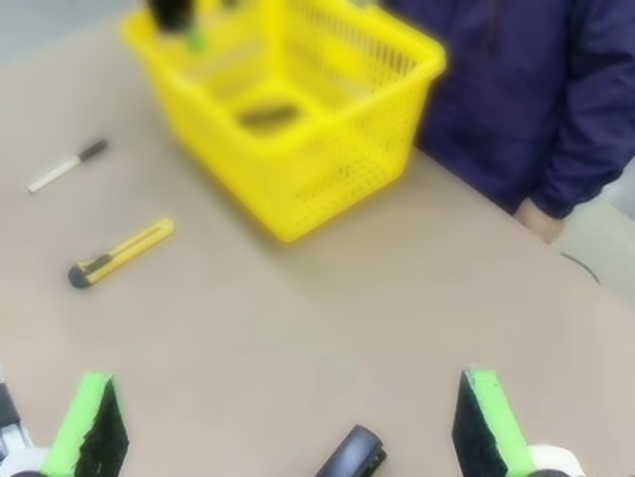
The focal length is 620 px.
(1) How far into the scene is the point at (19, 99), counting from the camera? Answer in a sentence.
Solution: Its depth is about 0.969 m.
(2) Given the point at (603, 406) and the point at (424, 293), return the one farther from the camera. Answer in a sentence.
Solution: That would be the point at (424, 293).
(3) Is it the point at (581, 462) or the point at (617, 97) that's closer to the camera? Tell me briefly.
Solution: Should be the point at (581, 462).
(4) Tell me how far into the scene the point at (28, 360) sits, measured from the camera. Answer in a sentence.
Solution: I'd say 0.633 m.
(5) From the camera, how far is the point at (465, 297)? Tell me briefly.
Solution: 0.664 m from the camera.
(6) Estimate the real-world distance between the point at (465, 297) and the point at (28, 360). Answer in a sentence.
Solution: The distance is about 0.491 m.
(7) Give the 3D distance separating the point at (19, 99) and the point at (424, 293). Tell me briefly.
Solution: Somewhere around 0.761 m.
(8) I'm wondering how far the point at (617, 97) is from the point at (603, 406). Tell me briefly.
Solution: Close to 0.343 m.
